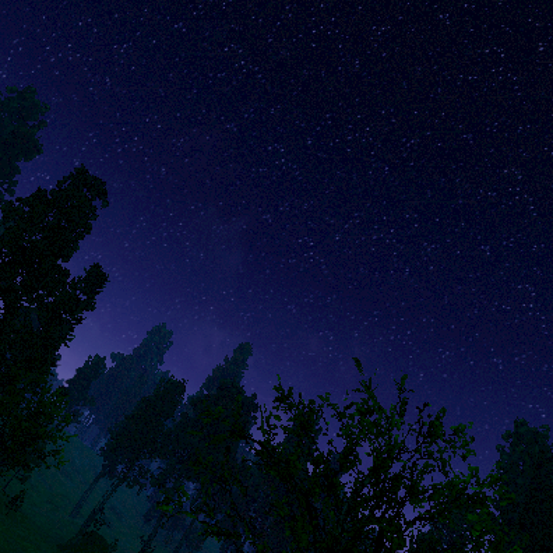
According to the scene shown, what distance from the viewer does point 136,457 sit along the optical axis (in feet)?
258

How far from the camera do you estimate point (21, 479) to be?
73.6 m

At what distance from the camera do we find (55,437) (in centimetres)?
2923

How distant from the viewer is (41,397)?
30.4 meters

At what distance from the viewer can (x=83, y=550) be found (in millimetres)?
61323
